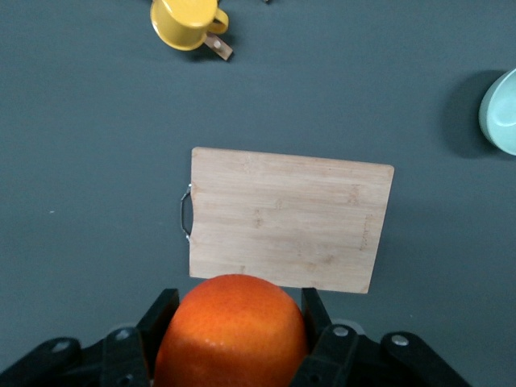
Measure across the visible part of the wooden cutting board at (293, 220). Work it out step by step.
Physical span: about 32.2 cm
Opposite edges: (193, 211), (380, 229)
Span in pixels = sqrt((380 - 193)^2 + (229 - 211)^2) = 188 px
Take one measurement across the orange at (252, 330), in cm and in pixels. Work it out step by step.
Physical span: about 5.5 cm
Opposite edges: (167, 330), (304, 330)
Span in pixels = 304 - 167 = 137 px
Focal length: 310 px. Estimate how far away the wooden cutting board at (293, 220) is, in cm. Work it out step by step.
Distance from the camera = focal length * physical span / span in pixels = 310 * 32.2 / 188 = 53.1 cm
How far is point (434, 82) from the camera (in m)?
0.478
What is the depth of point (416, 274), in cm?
57.1
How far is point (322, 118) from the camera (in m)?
0.498
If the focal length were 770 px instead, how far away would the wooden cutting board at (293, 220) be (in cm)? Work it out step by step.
Distance from the camera = focal length * physical span / span in pixels = 770 * 32.2 / 188 = 131.9 cm
